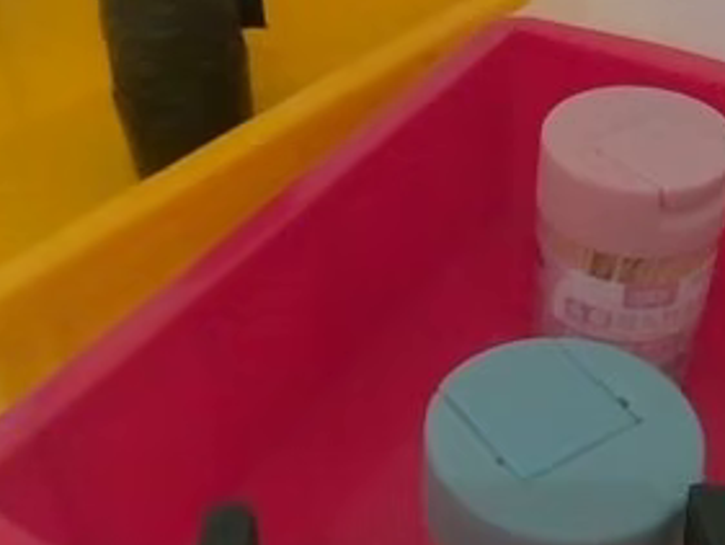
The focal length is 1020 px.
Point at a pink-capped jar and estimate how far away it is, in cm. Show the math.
Pixel: (635, 174)
Opposite edges: (537, 199), (716, 247)
Size in pixels = √((716 − 537)² + (247 − 199)²) = 185 px
Physical size ≈ 4.6 cm
Distance = focal length × physical size ÷ size in pixels = 1020 × 4.6 ÷ 185 = 25.4 cm
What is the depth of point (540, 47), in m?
0.323
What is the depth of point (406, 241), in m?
0.307
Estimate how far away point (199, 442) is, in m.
0.247
